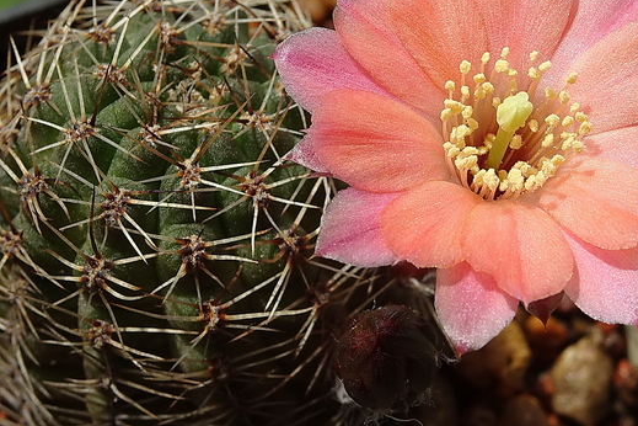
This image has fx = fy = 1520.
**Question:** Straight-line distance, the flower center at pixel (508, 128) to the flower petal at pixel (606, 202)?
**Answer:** 1.3 centimeters

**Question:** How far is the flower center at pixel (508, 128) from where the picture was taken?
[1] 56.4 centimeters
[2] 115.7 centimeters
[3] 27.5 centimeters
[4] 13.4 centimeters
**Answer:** [4]

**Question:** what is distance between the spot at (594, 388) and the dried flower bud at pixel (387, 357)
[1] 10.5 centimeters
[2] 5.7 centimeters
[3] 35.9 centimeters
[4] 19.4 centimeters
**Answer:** [2]

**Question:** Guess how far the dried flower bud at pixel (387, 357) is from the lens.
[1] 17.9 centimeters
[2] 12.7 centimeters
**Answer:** [2]

